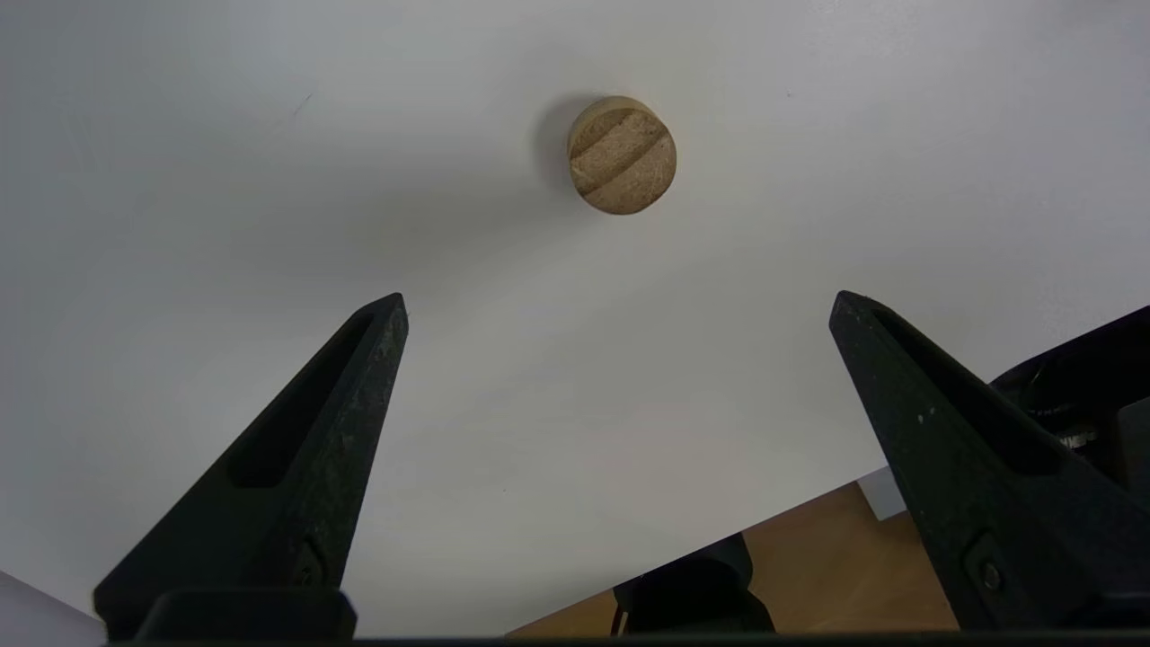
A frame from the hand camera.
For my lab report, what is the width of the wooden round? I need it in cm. 3.3 cm
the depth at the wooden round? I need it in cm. 17.0 cm
